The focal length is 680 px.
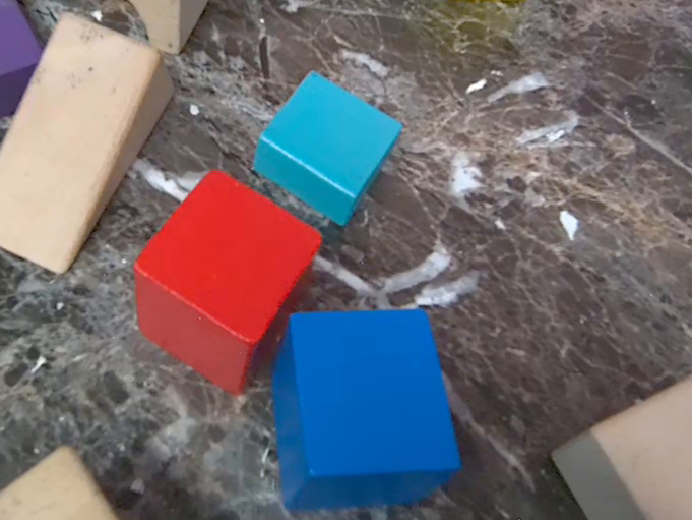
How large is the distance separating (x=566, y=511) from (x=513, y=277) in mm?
54

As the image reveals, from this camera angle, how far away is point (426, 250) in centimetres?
18.9

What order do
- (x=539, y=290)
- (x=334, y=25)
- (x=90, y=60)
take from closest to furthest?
(x=90, y=60), (x=539, y=290), (x=334, y=25)

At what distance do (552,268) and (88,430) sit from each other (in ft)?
0.412

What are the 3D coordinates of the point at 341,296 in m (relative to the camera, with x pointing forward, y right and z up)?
(0.177, -0.003, -0.008)

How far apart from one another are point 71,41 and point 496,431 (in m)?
0.139

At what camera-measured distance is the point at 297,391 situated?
0.132 m

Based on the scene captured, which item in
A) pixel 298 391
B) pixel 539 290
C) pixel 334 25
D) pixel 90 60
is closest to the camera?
pixel 298 391

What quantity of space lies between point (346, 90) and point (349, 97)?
2.2 centimetres

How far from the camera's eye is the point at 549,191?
20.8 cm

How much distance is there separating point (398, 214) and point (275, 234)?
56 mm

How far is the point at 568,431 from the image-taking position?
17.4 centimetres

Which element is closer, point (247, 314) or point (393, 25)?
point (247, 314)

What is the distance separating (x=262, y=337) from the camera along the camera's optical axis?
137 millimetres

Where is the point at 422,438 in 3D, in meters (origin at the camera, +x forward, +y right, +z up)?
(0.133, 0.013, -0.030)

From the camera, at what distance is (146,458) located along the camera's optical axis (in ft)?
0.483

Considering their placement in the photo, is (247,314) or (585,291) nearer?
(247,314)

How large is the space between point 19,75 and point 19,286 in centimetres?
5.4

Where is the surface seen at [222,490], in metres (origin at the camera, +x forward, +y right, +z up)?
(0.148, -0.028, -0.046)

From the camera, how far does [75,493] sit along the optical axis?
0.114 meters

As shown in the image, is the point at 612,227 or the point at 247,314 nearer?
the point at 247,314

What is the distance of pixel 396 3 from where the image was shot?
23.2 cm

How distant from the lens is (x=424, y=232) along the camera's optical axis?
0.628 feet
